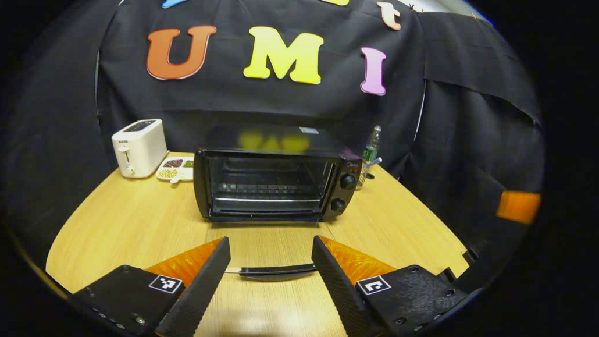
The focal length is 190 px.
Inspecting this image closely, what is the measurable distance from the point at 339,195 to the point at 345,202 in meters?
0.031

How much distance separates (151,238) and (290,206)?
0.312 metres

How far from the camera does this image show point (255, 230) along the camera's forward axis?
365mm

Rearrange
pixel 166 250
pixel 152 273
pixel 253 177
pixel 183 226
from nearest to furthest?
pixel 152 273 → pixel 166 250 → pixel 183 226 → pixel 253 177

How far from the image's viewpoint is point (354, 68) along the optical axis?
28.64 inches

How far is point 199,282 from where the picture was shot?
0.072 metres

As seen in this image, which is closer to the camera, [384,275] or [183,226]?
[384,275]

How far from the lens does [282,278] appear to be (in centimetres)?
25.9

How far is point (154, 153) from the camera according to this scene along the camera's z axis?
44.5 cm

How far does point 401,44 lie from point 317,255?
115.0 centimetres

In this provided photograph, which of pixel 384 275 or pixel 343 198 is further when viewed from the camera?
pixel 343 198

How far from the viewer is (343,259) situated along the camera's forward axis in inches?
4.24

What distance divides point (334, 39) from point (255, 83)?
1.454 feet

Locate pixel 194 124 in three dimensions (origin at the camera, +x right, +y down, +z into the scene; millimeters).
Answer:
(-414, -200, 634)

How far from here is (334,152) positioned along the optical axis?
35.9 centimetres

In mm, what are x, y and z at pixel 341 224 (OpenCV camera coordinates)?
(104, 153, 427)

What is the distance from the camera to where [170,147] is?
636mm

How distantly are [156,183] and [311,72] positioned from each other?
2.486 feet

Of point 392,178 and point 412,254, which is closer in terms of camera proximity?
point 412,254

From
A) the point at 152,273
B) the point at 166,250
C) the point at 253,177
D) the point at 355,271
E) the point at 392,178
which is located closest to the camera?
the point at 152,273

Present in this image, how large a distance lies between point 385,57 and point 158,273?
1.086m

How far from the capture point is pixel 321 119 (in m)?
0.800

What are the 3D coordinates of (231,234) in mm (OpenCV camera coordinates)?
(-134, 155, 338)
